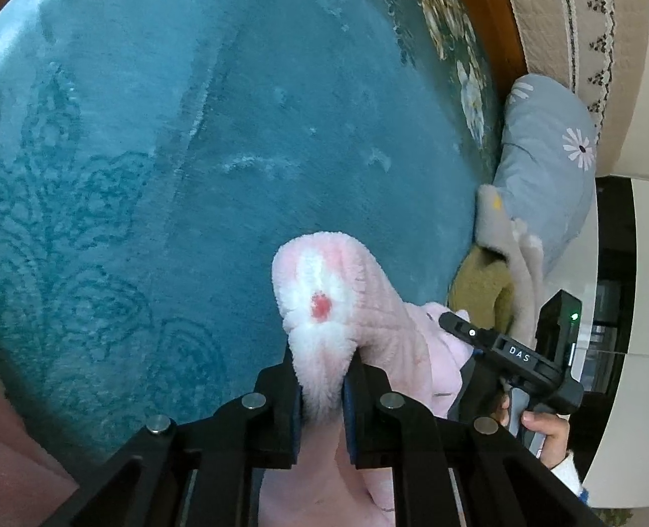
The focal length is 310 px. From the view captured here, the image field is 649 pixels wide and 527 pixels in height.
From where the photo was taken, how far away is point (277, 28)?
11.8 cm

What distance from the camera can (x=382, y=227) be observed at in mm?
216

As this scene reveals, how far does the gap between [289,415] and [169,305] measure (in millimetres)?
57

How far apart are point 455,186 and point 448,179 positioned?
40 mm

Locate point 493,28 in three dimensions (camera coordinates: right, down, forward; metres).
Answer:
(0.465, -0.642, 0.563)

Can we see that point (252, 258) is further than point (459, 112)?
No

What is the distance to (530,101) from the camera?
64.8 centimetres

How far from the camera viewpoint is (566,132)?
2.033ft

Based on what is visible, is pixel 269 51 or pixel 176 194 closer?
pixel 176 194

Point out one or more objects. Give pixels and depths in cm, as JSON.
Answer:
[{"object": "fluffy pink garment", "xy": [316, 299], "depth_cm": 10.7}, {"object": "teal blanket", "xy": [221, 144], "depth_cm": 10.9}, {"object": "pale blue daisy pillow", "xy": [547, 158], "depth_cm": 62.8}]

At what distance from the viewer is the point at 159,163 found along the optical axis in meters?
0.09

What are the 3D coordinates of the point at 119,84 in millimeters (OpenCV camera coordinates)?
(-67, -59, 72)

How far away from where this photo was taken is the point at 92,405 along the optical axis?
74 millimetres

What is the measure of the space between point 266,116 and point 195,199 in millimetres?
51

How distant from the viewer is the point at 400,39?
228 millimetres

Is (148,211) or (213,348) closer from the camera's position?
(148,211)

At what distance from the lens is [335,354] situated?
3.95 inches

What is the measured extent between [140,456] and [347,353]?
0.07m
